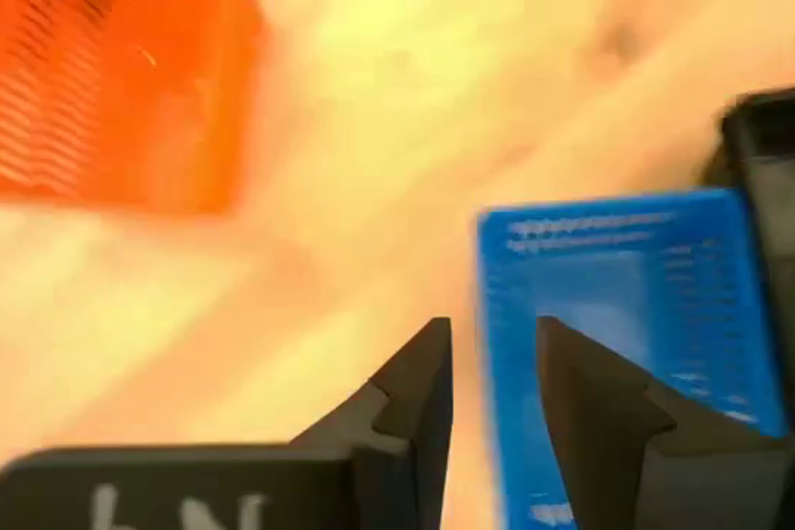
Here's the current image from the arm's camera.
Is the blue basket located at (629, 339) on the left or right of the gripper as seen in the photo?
right
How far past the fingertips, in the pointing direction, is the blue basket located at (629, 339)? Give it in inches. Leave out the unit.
4.7
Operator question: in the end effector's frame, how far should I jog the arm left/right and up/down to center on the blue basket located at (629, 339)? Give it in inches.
right 3.2, down 2.6
